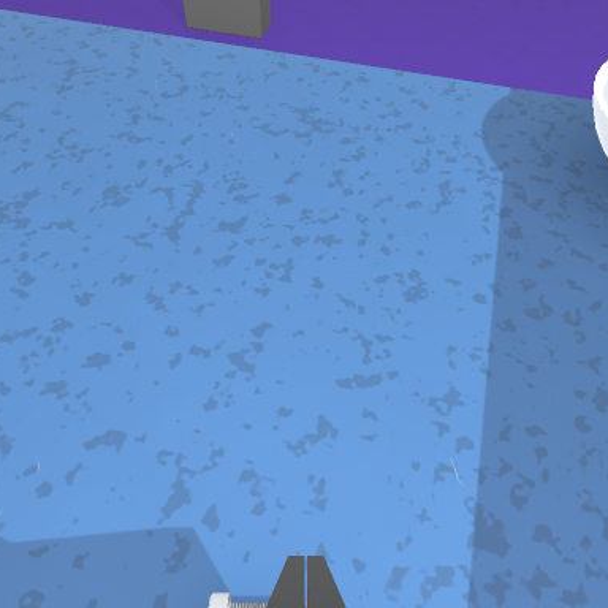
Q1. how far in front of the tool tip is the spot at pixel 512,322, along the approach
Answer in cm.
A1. 9.4 cm

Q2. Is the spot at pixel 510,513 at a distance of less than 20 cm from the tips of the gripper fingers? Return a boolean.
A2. True

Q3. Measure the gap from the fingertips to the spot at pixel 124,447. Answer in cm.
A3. 8.3 cm

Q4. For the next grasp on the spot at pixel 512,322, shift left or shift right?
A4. Right

